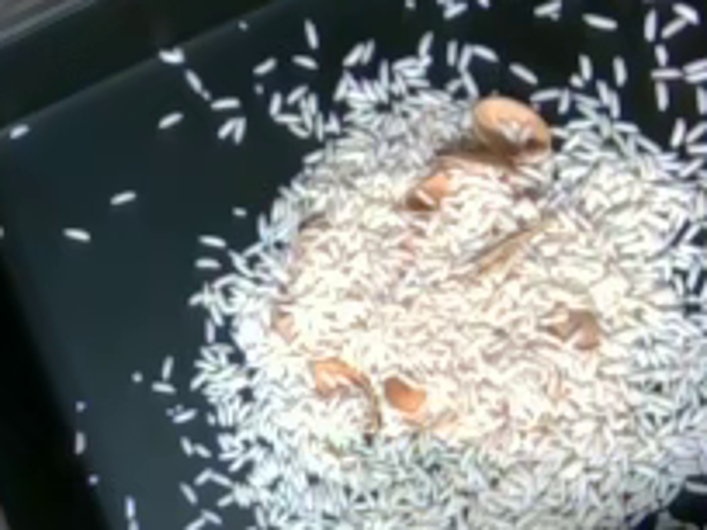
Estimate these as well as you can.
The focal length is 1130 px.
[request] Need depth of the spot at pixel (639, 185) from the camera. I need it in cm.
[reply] 29.1 centimetres
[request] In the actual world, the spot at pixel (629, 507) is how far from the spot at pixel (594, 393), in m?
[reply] 0.029 metres
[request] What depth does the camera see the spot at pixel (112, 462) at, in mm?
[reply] 305 millimetres
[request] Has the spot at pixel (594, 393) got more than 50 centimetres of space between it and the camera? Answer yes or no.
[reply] No
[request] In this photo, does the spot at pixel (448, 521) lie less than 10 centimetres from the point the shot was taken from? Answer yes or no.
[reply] No
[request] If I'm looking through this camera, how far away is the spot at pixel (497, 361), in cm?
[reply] 29.4 centimetres
